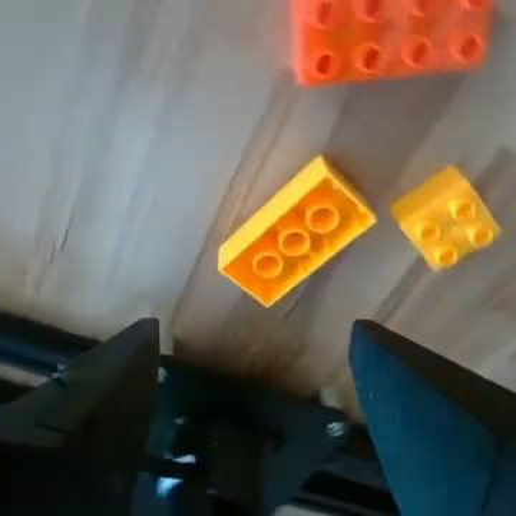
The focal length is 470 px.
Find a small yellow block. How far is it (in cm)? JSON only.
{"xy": [442, 215], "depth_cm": 18.9}
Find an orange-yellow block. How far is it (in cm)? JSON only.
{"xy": [311, 220], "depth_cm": 19.2}
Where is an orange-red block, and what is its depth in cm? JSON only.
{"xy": [366, 40], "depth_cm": 15.4}
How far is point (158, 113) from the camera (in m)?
0.186
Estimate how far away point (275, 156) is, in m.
0.194
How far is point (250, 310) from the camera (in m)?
0.237
